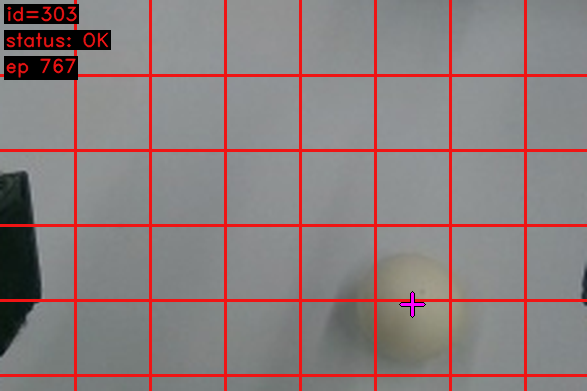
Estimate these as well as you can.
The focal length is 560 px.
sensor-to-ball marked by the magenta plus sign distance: 8 in
